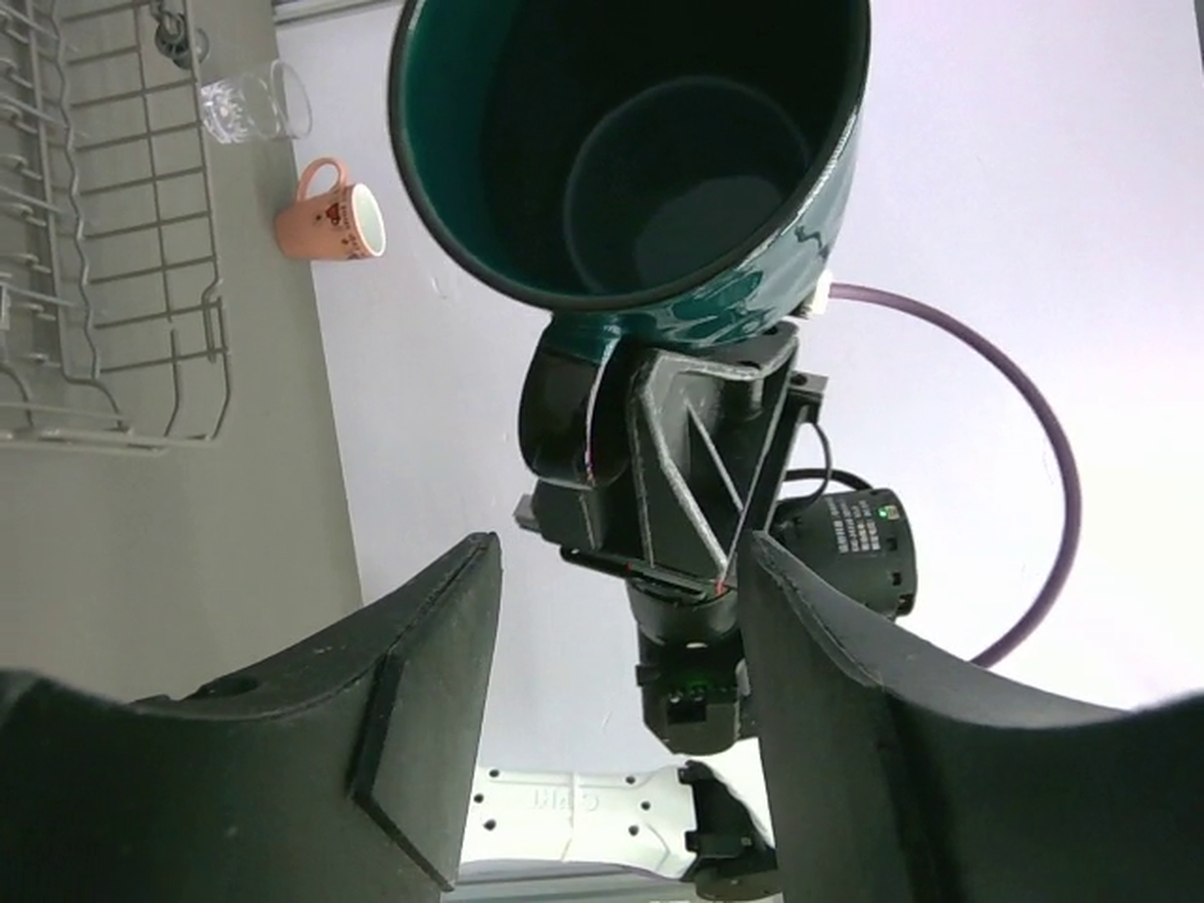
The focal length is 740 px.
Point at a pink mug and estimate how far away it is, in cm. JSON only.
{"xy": [335, 224], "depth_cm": 69.3}
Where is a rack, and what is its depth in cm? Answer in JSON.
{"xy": [115, 348], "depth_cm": 48.5}
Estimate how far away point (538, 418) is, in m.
0.16
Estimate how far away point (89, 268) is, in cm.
47.2
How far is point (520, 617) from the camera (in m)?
0.83
